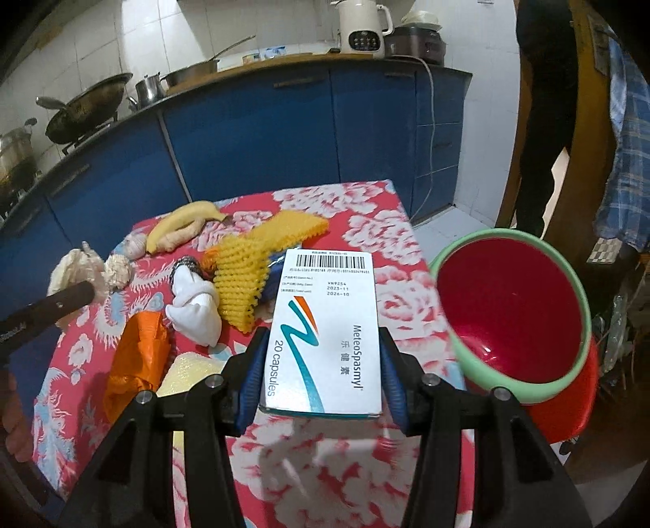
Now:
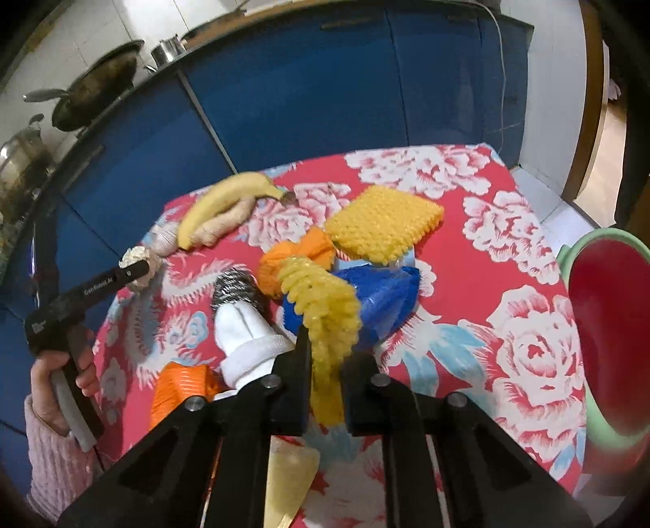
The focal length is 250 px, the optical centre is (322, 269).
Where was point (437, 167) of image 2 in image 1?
[337, 198]
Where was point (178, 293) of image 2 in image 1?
[143, 282]
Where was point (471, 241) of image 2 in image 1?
[348, 241]
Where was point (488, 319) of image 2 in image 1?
hidden
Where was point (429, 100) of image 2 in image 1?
[361, 149]
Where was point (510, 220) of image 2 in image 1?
[384, 228]
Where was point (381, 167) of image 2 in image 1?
[297, 200]
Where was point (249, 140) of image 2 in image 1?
[206, 179]
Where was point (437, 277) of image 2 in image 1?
hidden
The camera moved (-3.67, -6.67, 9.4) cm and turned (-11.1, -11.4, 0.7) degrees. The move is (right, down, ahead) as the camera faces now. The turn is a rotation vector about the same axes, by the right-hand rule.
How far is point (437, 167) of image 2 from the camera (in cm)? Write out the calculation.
Match in image 1: (337, 198)
Lens distortion: too large to triangulate
Depth by eye ≈ 24.7 cm
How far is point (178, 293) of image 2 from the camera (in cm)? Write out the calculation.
Match in image 1: (143, 282)
Lens distortion: too large to triangulate
Depth by eye ≈ 24.8 cm
